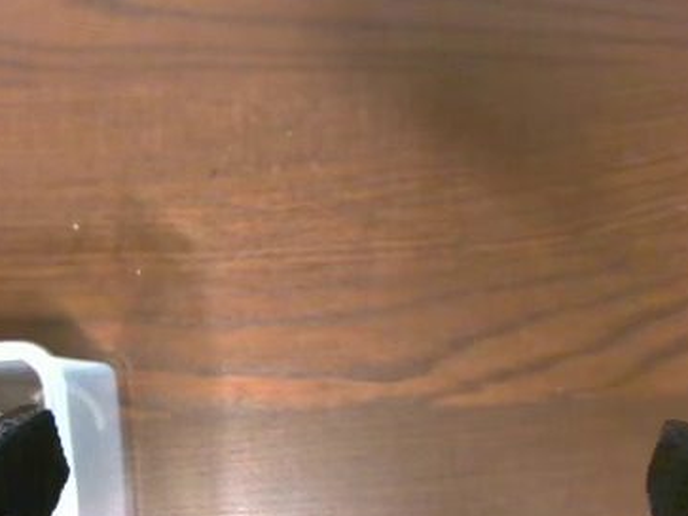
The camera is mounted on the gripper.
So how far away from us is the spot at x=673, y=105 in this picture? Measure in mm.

The spot at x=673, y=105 sits about 355 mm away.

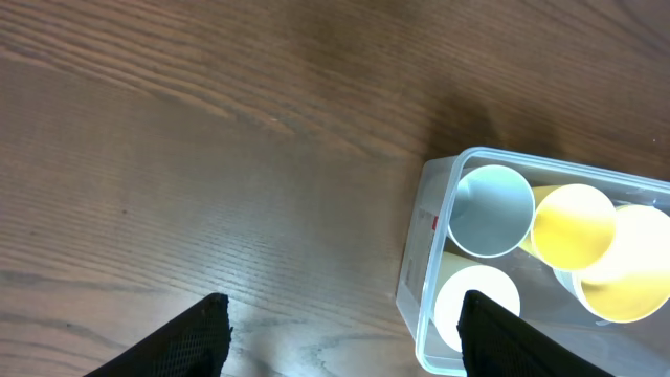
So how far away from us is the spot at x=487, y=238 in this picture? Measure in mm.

The spot at x=487, y=238 sits about 304 mm away.

